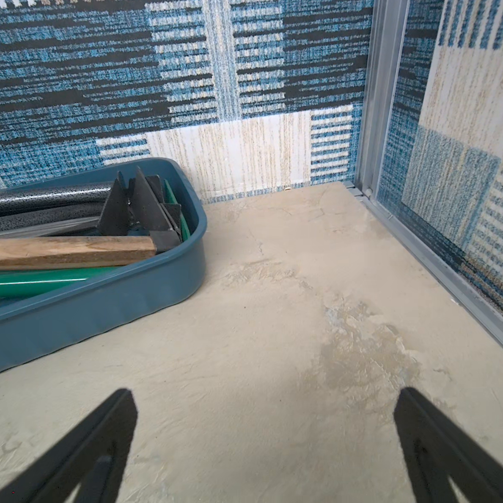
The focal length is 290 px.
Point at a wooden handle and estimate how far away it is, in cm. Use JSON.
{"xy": [95, 251], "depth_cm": 26.7}
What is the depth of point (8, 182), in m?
0.416
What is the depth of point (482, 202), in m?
0.300
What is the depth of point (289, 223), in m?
0.398
